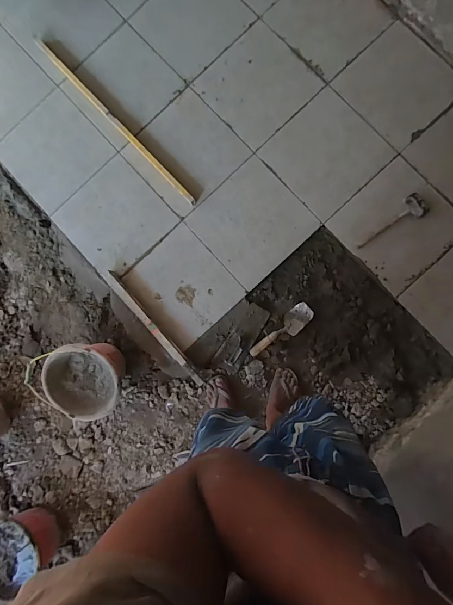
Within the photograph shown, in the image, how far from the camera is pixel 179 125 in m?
1.39

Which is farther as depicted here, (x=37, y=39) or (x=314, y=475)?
(x=37, y=39)

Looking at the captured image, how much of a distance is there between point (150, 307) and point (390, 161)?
43.41 inches

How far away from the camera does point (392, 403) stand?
1.28 metres

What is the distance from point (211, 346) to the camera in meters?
1.34

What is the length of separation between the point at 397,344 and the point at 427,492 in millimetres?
528

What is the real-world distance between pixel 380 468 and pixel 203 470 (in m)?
1.11

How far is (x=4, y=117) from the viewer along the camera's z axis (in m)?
1.48

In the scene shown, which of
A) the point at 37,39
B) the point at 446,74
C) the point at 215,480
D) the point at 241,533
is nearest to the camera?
the point at 241,533

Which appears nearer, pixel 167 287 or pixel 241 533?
pixel 241 533

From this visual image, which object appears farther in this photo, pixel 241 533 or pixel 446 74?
pixel 446 74

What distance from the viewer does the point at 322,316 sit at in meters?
1.32

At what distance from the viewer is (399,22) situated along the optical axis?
130.5 centimetres

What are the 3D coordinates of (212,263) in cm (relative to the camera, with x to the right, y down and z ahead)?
(-5.7, -16.0, 135.0)

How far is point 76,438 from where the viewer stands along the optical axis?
144.6 cm

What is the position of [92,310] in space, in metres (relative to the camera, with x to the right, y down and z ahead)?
(-0.573, 0.035, 1.432)

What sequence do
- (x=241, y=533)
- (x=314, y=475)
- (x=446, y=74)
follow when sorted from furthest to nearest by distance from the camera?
1. (x=446, y=74)
2. (x=314, y=475)
3. (x=241, y=533)

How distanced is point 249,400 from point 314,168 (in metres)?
0.96

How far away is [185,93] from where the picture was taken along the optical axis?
1394 millimetres

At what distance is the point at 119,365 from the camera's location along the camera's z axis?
1.42 m

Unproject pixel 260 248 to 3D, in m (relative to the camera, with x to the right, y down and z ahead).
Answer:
(0.136, -0.217, 1.344)

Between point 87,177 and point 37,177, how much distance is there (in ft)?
0.71

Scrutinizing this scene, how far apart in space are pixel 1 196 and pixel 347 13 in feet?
5.43
